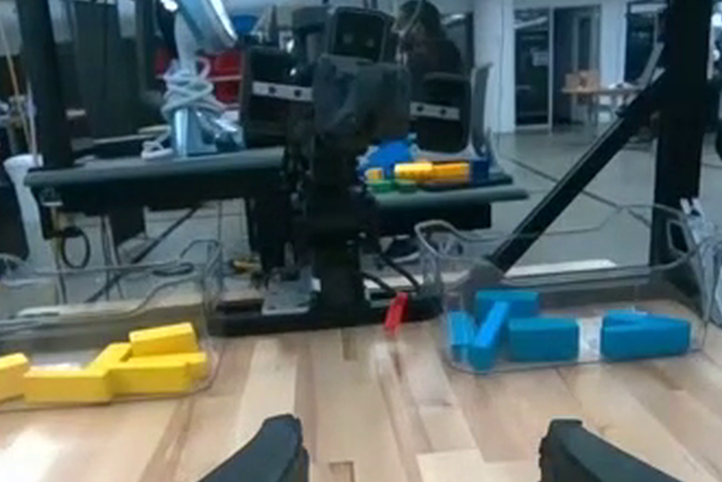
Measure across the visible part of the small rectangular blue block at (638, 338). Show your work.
True span ≈ 7.9 cm
Edge pixels: (599, 344), (688, 332)
Span in the image = √((688 - 599)² + (344 - 332)²) = 90 px
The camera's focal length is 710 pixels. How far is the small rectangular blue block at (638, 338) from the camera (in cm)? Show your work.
Distance = focal length × true span / span in the image = 710 × 7.9 / 90 = 62.3 cm
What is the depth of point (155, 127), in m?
1.365
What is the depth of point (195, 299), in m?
0.818
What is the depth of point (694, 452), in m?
0.465
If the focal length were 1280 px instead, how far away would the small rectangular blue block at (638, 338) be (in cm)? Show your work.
Distance = focal length × true span / span in the image = 1280 × 7.9 / 90 = 112.4 cm
